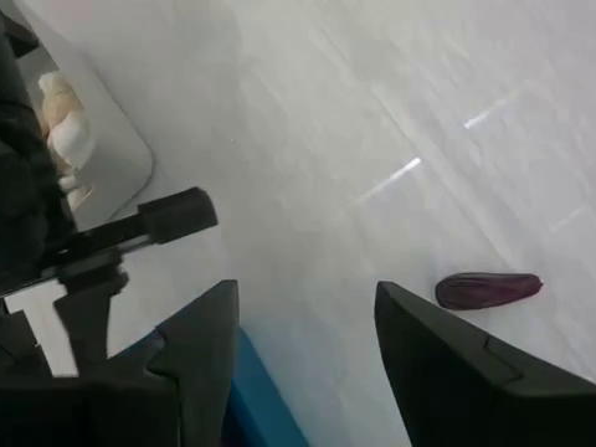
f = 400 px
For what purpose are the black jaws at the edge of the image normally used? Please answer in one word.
Gripping
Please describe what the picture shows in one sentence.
The picture shows a dark purple, elongated object lying on a pale, glossy surface, with black gripper parts in the foreground, a blue container at the bottom and a whitish container holding pale items at the upper left.
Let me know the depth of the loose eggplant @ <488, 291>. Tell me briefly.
259 mm.
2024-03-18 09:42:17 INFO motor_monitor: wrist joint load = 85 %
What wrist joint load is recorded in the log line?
The recorded wrist joint load is 85 %.
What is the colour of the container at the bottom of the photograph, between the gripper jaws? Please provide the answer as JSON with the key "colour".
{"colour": "blue"}
